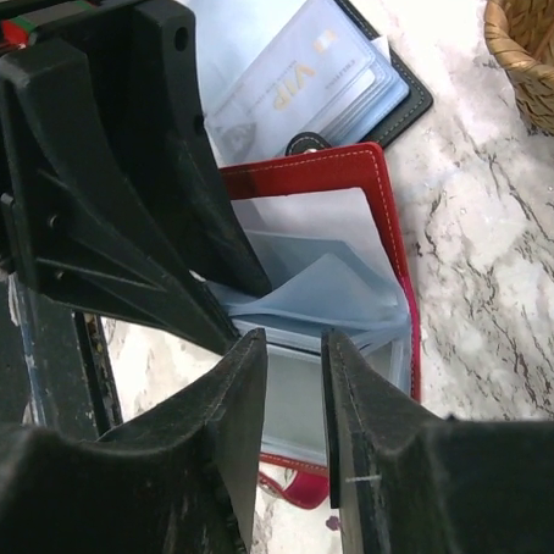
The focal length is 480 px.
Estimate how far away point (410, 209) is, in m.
0.222
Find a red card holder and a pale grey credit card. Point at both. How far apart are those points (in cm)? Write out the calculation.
Red card holder: at (355, 165), depth ≈ 19.5 cm
Pale grey credit card: at (299, 82), depth ≈ 23.7 cm
Gap in the image plane ≈ 5.7 cm
Depth gap = 23.7 − 19.5 = 4.2 cm
Distance = √(gap in the image plane² + depth gap²) = √(5.7² + 4.2²) = 7.1 cm
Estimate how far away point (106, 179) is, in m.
0.152
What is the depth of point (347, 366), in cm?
11.0
